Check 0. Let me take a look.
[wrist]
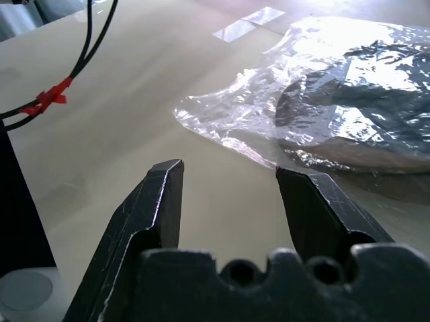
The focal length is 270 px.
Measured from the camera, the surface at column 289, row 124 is 0.220 m away.
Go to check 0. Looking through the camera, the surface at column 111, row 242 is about 0.060 m away.
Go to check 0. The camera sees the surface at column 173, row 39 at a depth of 0.384 m.
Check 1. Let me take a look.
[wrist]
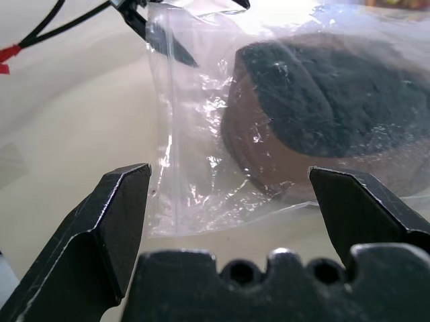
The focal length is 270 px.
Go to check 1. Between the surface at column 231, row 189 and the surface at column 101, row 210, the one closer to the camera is the surface at column 101, row 210.
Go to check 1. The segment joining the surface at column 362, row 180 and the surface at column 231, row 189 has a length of 0.108 m.
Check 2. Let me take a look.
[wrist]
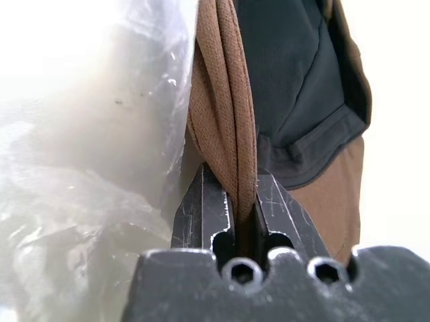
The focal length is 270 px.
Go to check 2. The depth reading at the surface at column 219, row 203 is 0.067 m.
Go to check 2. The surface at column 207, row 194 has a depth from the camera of 0.069 m.
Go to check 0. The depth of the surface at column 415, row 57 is 0.213 m.
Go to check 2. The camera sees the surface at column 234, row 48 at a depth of 0.069 m.
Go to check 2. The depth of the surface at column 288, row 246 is 0.061 m.
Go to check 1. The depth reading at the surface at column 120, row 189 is 0.071 m.
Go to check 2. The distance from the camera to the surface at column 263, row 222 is 0.066 m.
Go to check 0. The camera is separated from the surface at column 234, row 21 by 0.384 m.
